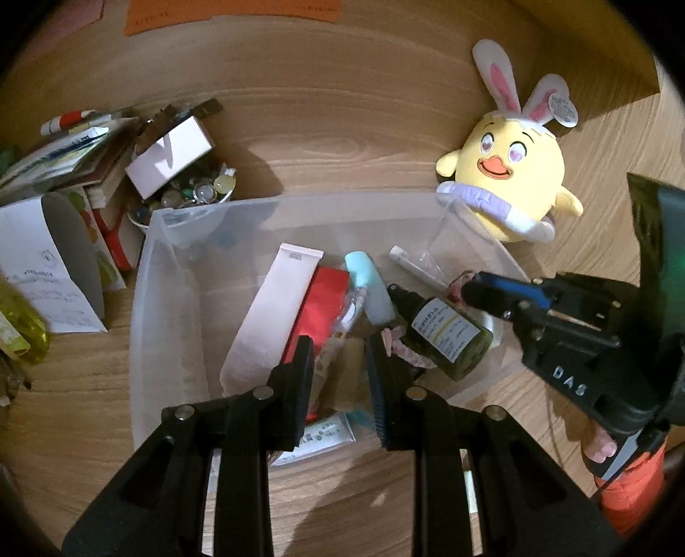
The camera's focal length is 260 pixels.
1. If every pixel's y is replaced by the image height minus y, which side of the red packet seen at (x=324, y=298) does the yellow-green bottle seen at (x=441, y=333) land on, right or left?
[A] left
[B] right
B
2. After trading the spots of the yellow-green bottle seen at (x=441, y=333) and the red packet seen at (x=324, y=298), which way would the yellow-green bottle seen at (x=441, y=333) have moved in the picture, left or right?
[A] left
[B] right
A
